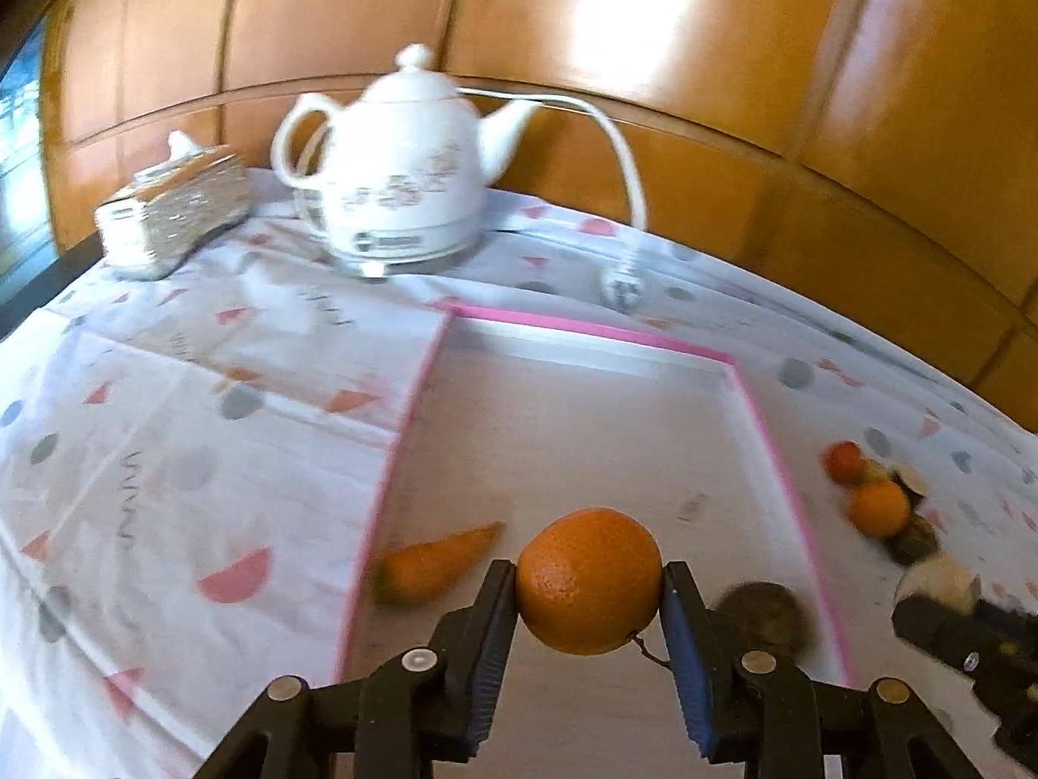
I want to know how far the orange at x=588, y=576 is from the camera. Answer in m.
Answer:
0.106 meters.
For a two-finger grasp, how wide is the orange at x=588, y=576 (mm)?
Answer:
37 millimeters.
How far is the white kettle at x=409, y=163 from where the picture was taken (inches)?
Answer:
10.8 inches.
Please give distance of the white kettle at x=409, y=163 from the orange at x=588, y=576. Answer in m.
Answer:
0.322 meters.
